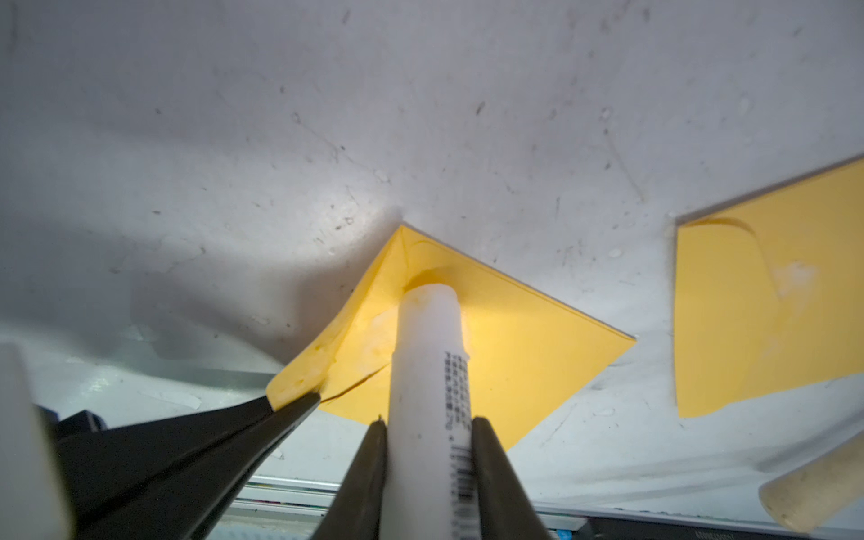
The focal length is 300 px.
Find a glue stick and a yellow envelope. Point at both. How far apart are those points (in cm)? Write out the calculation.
Glue stick: at (430, 486), depth ~ 6.9 cm
Yellow envelope: at (769, 267), depth ~ 10.5 cm
Gap across the image ~ 12.8 cm
Depth gap = 10.5 - 6.9 = 3.6 cm
Straight-line distance = sqrt(gap across the image**2 + depth gap**2) = sqrt(12.8**2 + 3.6**2) = 13.3 cm
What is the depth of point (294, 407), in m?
0.128
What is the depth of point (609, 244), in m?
0.104
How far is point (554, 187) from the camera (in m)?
0.094
